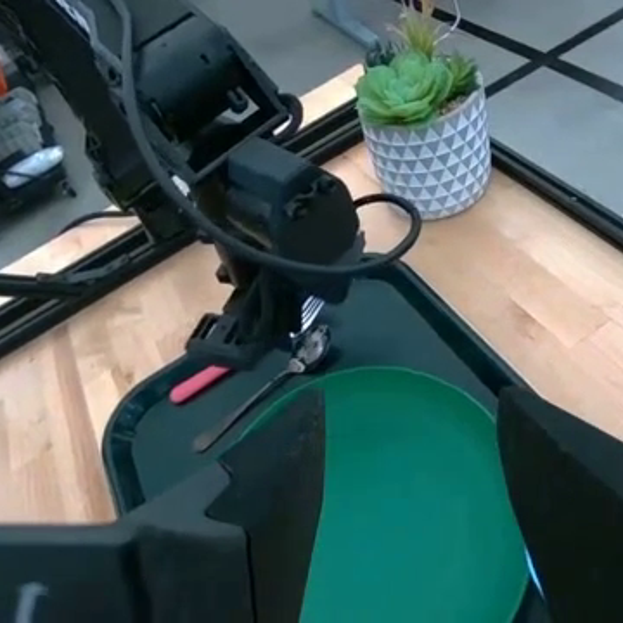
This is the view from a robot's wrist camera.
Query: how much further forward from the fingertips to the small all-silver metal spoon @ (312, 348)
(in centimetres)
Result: ~40.6 cm
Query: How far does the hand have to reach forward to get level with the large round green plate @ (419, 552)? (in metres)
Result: ~0.227 m
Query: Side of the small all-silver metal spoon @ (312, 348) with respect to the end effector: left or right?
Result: left
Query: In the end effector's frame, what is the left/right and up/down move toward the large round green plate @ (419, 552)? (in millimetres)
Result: right: 36 mm, down: 252 mm
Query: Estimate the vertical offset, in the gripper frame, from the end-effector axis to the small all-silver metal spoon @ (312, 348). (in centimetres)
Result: down: 16.9 cm
